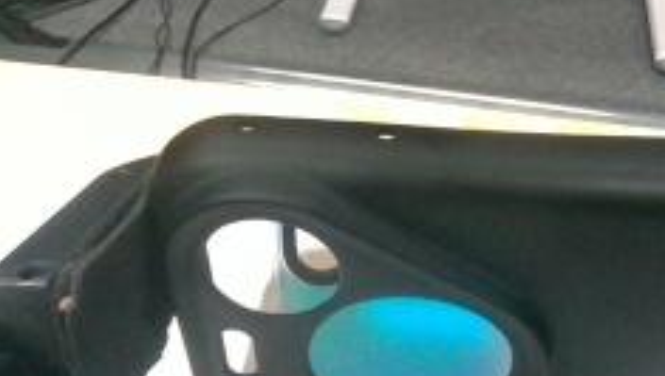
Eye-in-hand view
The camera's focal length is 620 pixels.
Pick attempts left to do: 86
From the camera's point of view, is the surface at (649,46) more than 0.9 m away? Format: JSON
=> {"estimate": true}
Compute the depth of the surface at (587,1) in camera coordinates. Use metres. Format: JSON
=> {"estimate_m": 1.46}
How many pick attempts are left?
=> 86 pick attempts
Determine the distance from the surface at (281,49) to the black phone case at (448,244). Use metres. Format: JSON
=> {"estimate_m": 1.36}
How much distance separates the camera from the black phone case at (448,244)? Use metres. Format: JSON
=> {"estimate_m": 0.07}
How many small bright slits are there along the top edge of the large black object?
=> There are two small bright slits.
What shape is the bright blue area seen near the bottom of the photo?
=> Oval, partly cut off
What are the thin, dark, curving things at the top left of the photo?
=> They look like black cables.
